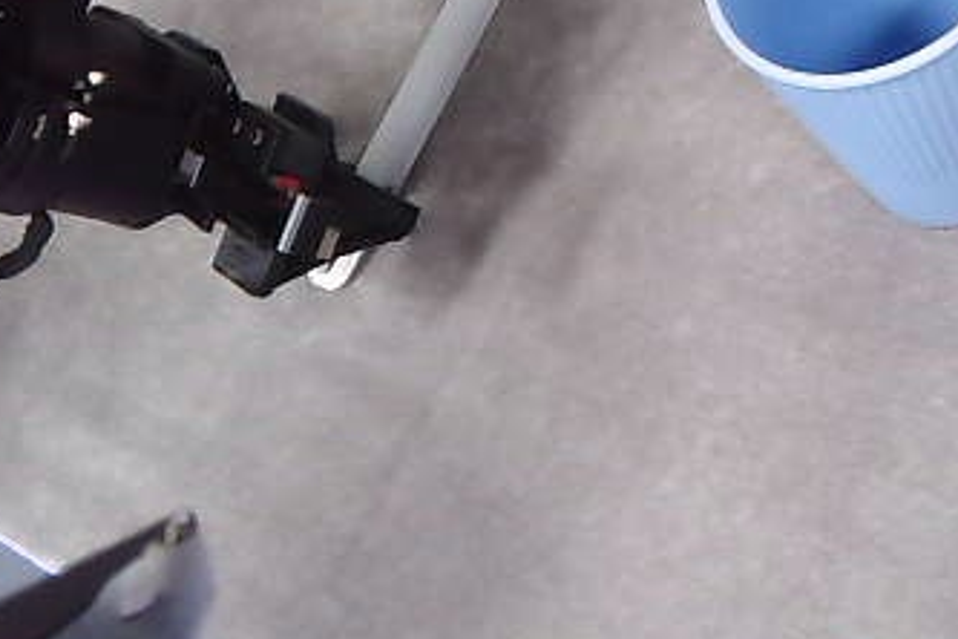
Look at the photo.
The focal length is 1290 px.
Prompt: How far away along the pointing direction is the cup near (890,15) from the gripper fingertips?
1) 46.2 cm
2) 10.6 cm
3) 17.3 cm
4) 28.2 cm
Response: 4

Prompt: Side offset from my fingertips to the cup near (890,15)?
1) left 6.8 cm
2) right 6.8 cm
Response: 2

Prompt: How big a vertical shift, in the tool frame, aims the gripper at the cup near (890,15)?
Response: Up 1.0 cm

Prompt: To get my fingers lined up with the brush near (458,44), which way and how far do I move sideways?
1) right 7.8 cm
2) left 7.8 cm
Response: 2

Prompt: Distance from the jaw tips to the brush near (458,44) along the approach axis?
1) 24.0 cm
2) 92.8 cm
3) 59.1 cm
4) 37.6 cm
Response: 4

